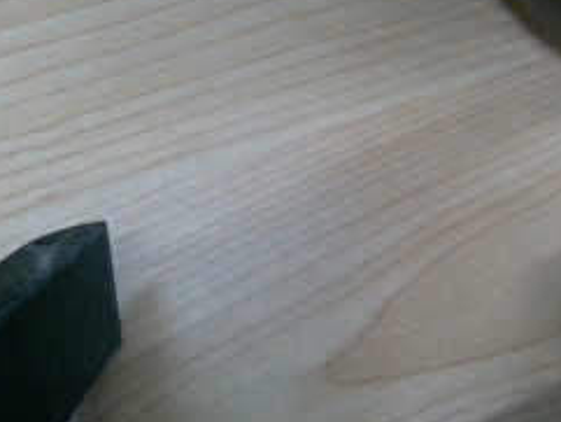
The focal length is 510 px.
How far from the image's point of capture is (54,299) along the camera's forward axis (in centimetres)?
7.2

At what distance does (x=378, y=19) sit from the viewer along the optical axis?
0.428 feet

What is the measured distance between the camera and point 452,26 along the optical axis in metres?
0.128

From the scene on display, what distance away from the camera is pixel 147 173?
11.3 centimetres

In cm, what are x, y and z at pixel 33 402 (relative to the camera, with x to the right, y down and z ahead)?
(-3.2, 2.5, 6.8)

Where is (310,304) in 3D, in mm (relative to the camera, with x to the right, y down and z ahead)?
(6, 18, 98)

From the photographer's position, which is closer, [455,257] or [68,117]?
[455,257]

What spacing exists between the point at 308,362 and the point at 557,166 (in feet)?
0.228

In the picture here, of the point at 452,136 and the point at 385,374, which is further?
the point at 452,136

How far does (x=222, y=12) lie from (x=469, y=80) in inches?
2.57

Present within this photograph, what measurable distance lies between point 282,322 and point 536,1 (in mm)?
102

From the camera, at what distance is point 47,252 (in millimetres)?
76

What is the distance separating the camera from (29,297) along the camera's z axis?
0.219 feet

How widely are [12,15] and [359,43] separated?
0.091 meters

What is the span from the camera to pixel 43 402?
0.070 m

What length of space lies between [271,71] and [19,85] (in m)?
0.061

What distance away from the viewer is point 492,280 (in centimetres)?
9.7

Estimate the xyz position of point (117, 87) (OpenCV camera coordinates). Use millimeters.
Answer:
(-39, -29, 125)

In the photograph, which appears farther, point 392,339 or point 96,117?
point 96,117

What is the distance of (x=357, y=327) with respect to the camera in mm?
95
